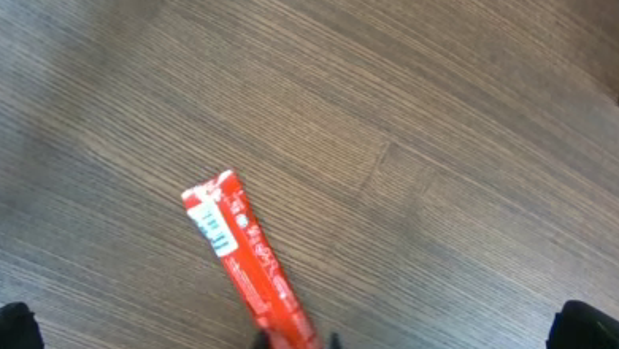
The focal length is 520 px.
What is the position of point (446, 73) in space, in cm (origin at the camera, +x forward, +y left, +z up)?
(34.3, -9.1, 6.7)

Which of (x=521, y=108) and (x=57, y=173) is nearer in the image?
(x=57, y=173)

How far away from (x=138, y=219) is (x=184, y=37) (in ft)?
0.364

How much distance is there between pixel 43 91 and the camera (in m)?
0.284

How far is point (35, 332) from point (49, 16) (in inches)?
9.49

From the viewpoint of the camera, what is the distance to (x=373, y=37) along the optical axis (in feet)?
1.081

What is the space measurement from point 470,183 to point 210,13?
0.202 meters

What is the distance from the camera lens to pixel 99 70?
291 millimetres

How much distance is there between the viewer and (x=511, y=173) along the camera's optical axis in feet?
1.174

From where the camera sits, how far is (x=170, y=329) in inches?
12.14

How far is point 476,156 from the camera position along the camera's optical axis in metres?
0.351

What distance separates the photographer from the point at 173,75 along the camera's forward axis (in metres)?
0.301

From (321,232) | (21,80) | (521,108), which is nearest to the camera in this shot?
(21,80)

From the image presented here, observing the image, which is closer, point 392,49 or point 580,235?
point 392,49

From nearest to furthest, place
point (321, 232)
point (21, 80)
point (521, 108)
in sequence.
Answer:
point (21, 80) < point (321, 232) < point (521, 108)

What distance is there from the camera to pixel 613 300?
0.383 meters

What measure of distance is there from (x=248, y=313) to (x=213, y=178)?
3.37 inches

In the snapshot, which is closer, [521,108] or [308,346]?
[308,346]

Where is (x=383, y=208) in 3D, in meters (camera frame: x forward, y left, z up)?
(0.337, -0.048, -0.022)

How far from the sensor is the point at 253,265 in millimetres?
316

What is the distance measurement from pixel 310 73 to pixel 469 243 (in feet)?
0.514

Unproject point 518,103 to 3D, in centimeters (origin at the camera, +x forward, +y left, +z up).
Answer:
(35.7, -14.4, 4.9)

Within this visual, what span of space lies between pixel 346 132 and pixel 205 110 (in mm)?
89
